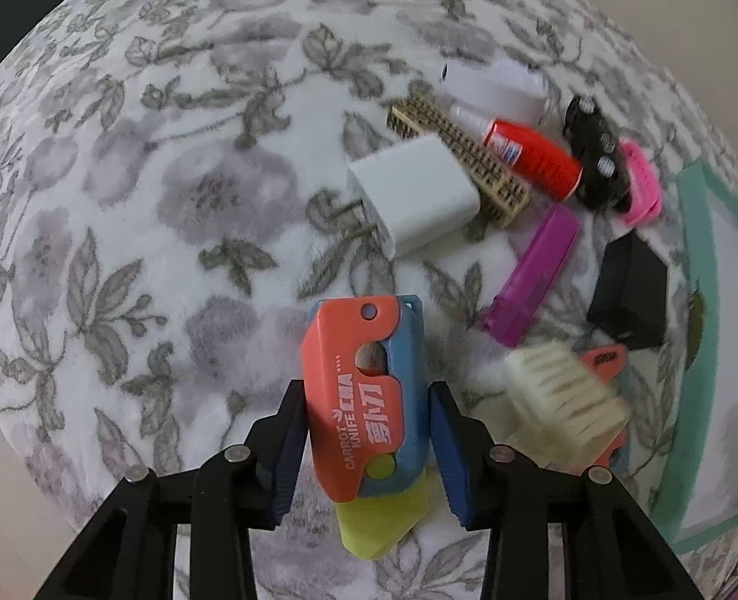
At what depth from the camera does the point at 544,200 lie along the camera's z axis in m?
0.161

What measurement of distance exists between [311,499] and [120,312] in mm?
123

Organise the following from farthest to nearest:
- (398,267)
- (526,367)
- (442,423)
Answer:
(398,267), (526,367), (442,423)

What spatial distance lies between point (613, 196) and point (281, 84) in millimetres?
191

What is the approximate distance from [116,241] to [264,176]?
8.4cm

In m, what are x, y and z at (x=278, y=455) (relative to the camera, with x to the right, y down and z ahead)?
(-0.022, 0.038, 0.075)

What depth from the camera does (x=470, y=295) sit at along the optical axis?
0.148 meters

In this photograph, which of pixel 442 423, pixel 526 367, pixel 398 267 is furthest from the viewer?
pixel 398 267

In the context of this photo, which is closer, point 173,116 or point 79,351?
point 79,351

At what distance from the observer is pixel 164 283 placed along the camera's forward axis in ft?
0.444

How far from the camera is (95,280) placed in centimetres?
13.1

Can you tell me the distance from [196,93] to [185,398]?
0.168m

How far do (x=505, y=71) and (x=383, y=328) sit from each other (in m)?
0.161

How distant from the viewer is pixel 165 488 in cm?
6.3

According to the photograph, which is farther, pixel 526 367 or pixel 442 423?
pixel 526 367

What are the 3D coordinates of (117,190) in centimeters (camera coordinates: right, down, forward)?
(-13.6, -6.0, 14.0)

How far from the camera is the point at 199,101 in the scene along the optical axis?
15.4cm

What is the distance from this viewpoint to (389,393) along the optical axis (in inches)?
3.93

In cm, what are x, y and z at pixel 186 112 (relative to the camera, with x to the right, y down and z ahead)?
(-10.3, -10.7, 15.2)

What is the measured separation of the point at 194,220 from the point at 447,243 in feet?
0.387

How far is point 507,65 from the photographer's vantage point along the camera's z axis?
14.7 cm

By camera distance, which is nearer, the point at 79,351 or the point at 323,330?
the point at 323,330

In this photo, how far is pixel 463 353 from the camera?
0.468ft
